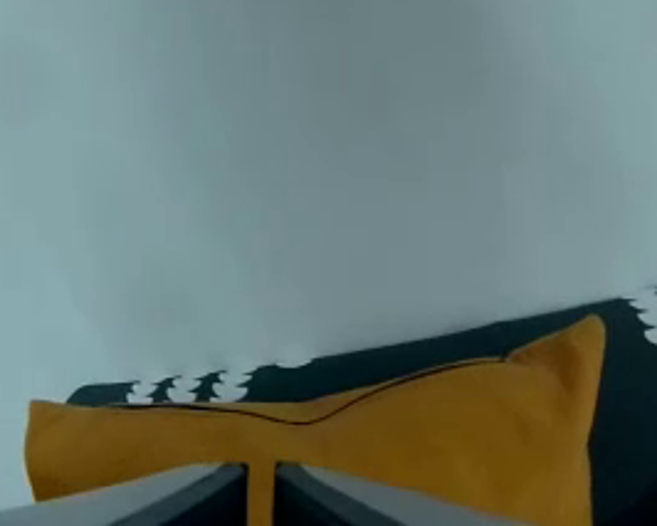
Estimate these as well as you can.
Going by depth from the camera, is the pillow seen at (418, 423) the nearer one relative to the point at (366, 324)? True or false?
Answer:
True.
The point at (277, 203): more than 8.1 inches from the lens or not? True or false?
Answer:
True.
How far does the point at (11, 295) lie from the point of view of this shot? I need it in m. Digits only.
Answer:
0.425
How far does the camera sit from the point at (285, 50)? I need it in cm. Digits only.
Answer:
30.5
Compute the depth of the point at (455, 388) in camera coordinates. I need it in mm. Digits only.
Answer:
251
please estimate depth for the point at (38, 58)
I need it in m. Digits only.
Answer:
0.311
